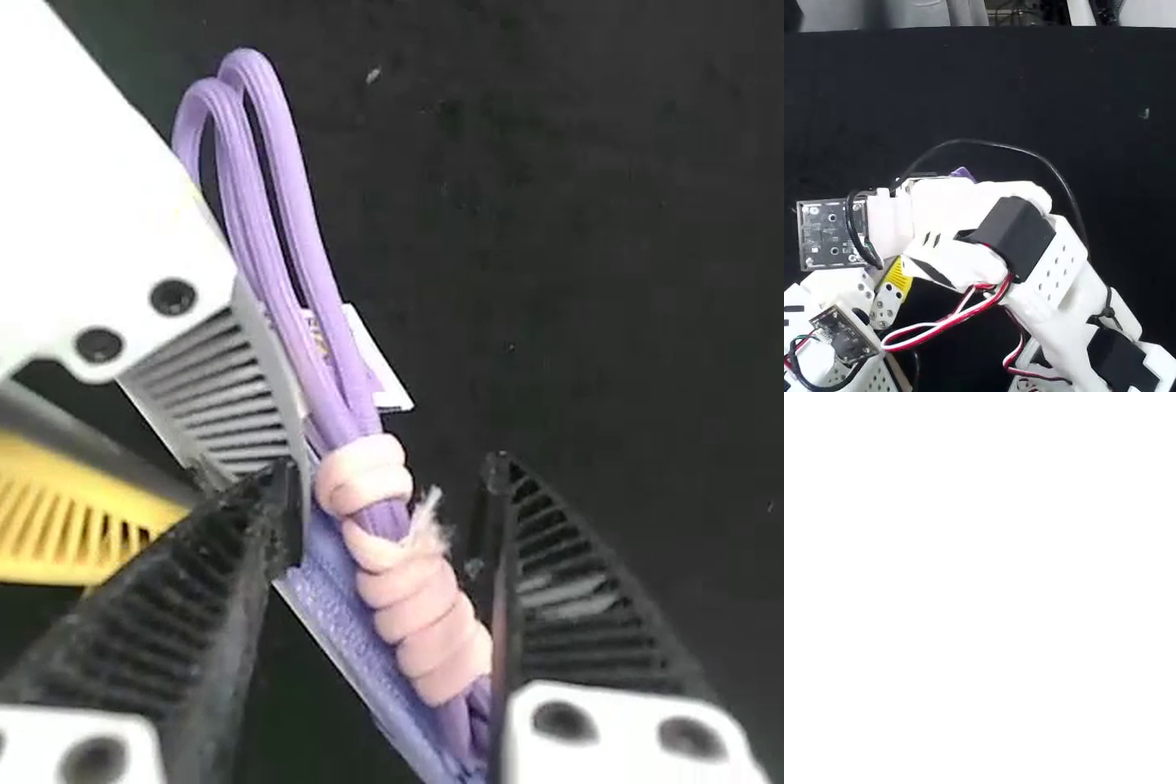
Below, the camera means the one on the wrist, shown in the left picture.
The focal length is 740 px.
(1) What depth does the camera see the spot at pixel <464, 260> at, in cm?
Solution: 36.8
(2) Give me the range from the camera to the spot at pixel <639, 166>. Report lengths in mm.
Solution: 415
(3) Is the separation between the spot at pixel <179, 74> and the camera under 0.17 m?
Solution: no
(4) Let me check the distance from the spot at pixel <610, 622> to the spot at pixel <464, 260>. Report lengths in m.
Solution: 0.287
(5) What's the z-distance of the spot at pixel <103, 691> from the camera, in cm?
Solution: 8.6
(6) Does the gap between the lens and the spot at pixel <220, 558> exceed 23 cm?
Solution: no
